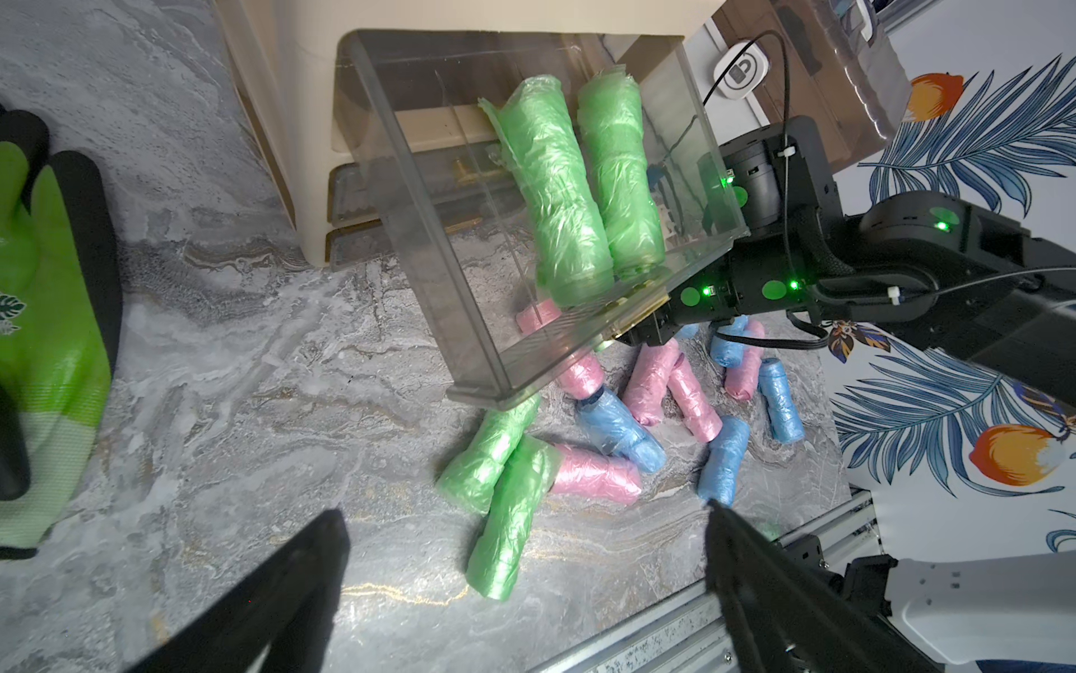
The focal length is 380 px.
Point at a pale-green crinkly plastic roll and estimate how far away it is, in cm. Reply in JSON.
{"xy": [611, 104], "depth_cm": 21.8}
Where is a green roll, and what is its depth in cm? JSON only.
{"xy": [532, 466], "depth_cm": 32.4}
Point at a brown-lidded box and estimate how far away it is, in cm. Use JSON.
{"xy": [849, 80], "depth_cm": 39.4}
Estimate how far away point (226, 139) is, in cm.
29.0
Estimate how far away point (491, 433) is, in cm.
32.4
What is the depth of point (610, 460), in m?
0.374
